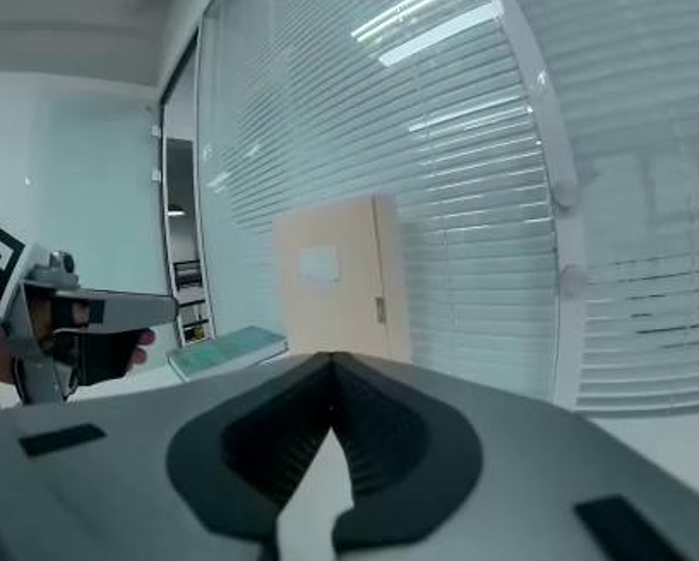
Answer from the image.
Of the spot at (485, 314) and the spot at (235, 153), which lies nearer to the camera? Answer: The spot at (485, 314).
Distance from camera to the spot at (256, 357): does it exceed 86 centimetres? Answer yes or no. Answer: No.
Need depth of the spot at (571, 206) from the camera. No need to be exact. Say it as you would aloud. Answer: Twenty-four centimetres.
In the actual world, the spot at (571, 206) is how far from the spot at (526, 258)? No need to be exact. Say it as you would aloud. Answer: Eight centimetres.
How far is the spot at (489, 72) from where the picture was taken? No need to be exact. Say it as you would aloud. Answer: Twenty-six centimetres.
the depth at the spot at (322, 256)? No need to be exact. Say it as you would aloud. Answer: Forty-one centimetres.
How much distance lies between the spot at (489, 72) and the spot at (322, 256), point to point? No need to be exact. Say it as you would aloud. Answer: Thirty-seven centimetres.
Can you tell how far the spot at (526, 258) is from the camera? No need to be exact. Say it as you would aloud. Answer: Thirty centimetres.
